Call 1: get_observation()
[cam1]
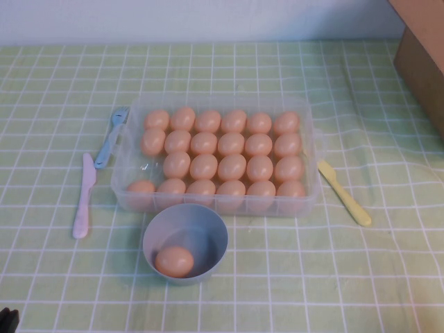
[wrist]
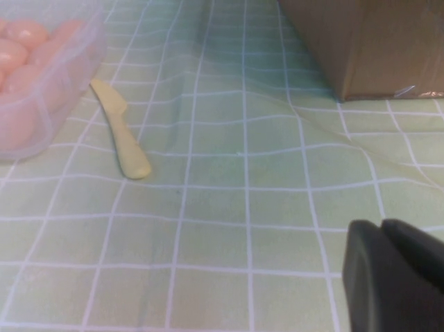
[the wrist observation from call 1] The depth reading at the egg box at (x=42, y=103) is 13.3 in.
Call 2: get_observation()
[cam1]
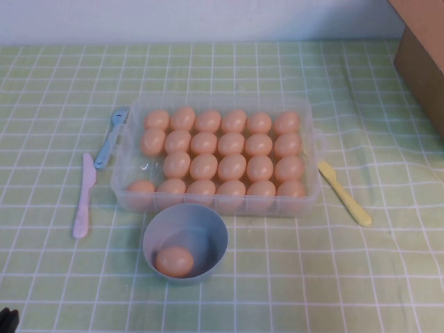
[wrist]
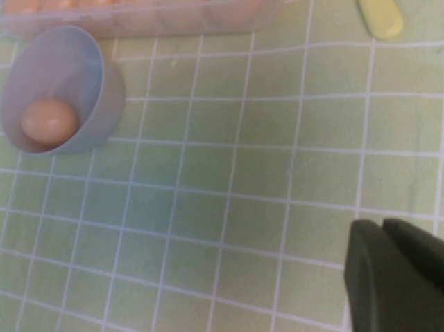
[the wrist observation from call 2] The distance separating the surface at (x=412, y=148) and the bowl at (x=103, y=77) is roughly 9.5 in.
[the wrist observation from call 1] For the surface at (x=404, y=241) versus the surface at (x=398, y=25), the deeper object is the surface at (x=398, y=25).
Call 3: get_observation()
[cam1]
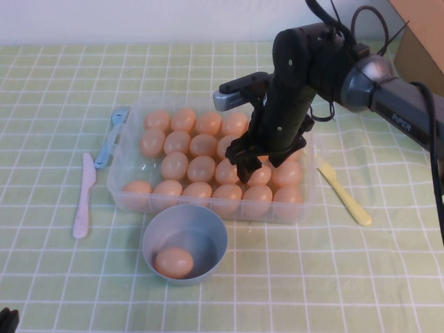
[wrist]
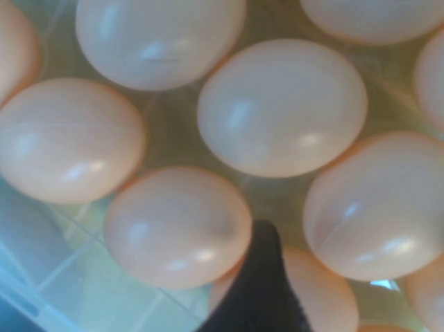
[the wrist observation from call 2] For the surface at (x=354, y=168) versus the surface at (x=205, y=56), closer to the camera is the surface at (x=354, y=168).
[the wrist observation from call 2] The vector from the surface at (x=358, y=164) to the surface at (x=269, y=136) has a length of 2.7 in.
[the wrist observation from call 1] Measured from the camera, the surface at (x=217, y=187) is 12.6 in away.
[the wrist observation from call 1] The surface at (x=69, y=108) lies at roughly 15.3 in from the camera.
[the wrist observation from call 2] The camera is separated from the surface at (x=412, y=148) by 10.9 in.
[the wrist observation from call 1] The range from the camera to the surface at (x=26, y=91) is 12.6 in.
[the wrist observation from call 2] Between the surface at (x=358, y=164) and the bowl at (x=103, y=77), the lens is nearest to the surface at (x=358, y=164).
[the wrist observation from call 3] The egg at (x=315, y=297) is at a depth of 2.9 in.
